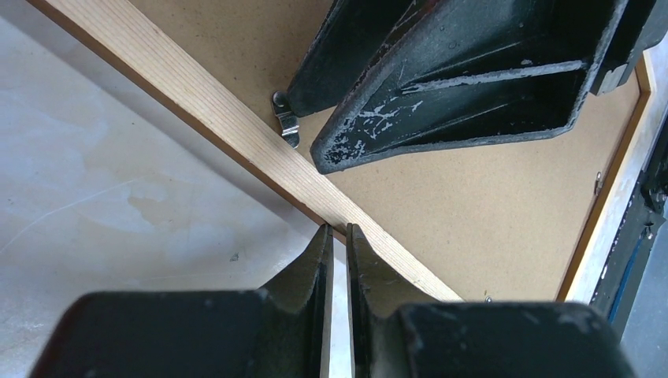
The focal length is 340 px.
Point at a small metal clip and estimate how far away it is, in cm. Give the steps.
Location: (283, 113)
Opposite edges: (277, 91), (296, 147)
Apparent span = sqrt((296 - 277)^2 + (147 - 91)^2) = 59 px
Real span: about 2.3 cm
Distance from the camera = focal length * real span / apparent span = 340 * 2.3 / 59 = 13.3 cm
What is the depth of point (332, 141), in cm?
10.3
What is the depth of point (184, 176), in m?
0.13
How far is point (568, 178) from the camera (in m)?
0.29
